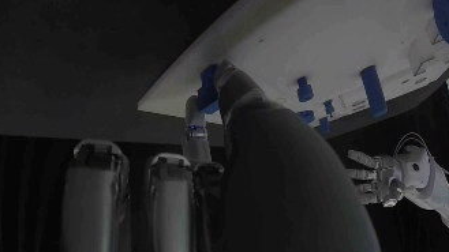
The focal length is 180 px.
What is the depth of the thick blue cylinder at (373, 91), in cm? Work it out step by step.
True size ≈ 3.6 cm
Edge pixels: (367, 68), (380, 114)
Size in the image = √((380 − 367)² + (114 − 68)²) = 48 px
Distance from the camera = focal length × true size / size in the image = 180 × 3.6 / 48 = 13.5 cm
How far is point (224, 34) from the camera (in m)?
0.10
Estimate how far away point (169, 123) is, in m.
0.24
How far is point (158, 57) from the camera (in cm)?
12.4
